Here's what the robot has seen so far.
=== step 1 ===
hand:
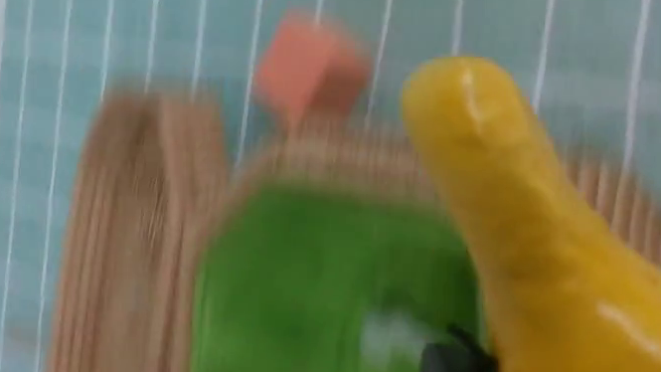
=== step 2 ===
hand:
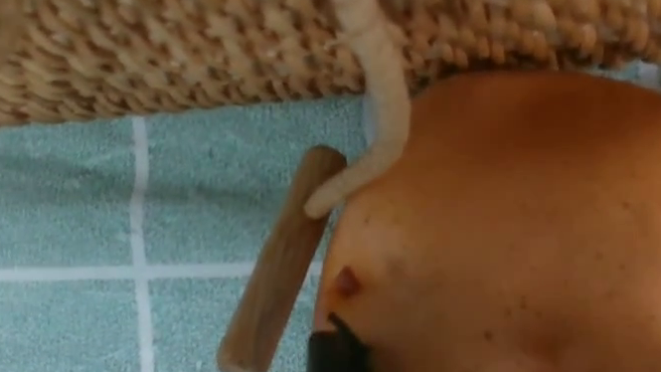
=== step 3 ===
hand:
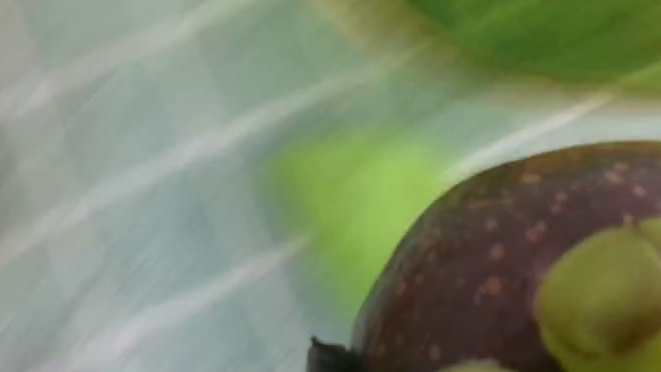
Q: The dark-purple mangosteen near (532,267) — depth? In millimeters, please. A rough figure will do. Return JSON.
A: {"answer_mm": 97}
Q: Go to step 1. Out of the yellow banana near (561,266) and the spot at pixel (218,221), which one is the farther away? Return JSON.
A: {"answer": "spot at pixel (218,221)"}
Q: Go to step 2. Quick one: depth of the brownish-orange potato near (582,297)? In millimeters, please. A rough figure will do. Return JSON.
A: {"answer_mm": 101}
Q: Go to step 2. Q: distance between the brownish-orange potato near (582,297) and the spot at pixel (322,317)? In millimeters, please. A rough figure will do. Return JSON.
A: {"answer_mm": 32}
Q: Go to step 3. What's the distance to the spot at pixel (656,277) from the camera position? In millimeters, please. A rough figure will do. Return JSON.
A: {"answer_mm": 85}
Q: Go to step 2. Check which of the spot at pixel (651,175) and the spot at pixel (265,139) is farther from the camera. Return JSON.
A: {"answer": "spot at pixel (265,139)"}
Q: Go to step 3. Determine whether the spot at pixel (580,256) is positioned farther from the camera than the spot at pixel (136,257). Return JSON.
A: {"answer": false}
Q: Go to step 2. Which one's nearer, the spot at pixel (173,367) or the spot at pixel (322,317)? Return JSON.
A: {"answer": "spot at pixel (322,317)"}
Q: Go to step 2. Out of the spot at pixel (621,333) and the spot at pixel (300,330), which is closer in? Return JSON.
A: {"answer": "spot at pixel (621,333)"}
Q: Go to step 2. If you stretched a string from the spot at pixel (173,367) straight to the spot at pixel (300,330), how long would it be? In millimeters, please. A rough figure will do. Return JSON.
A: {"answer_mm": 25}
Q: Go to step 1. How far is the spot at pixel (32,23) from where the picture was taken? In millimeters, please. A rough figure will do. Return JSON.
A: {"answer_mm": 571}
